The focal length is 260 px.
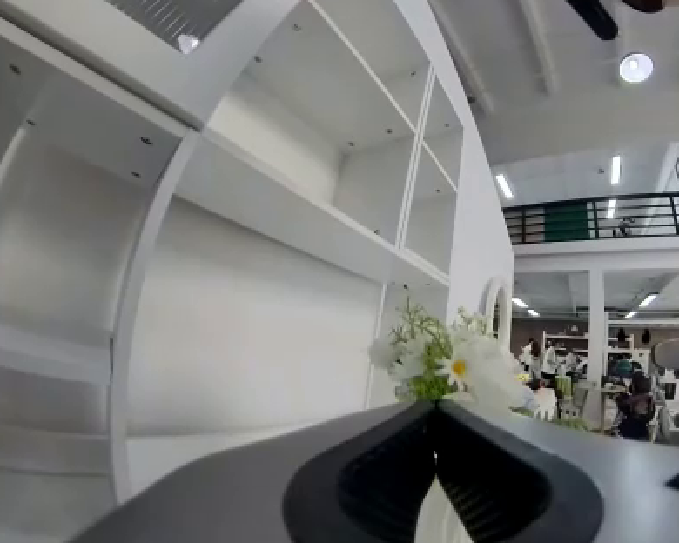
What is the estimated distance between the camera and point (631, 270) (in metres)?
2.26

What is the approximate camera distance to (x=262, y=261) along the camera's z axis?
2.062ft

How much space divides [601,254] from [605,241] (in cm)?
23.5

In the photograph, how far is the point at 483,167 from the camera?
1.64 m

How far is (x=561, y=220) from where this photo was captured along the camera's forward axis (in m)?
3.20

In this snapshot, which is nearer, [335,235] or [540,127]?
[335,235]

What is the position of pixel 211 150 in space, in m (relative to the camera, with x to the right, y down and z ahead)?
(-0.159, -0.141, 0.308)

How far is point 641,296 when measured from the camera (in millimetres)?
2615

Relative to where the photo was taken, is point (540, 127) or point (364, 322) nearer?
point (364, 322)

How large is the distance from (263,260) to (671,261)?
4.80 metres

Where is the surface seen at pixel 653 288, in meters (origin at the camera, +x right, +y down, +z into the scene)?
(5.196, 0.284, 2.383)

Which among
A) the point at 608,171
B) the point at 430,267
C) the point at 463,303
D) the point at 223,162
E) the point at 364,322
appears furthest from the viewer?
the point at 608,171

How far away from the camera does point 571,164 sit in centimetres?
353.8

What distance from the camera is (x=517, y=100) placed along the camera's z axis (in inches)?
142.89

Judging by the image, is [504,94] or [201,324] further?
[504,94]

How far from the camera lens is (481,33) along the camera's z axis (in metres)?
2.91

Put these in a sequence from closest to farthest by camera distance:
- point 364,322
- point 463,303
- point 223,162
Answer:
point 223,162, point 364,322, point 463,303

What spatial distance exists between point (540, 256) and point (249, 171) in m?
4.36

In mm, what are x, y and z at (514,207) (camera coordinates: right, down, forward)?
(2976, -1163, 3817)

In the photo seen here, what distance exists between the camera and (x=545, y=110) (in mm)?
3401

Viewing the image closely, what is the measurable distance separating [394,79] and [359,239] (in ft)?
2.03

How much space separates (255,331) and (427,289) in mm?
494

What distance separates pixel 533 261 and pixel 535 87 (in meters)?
3.27
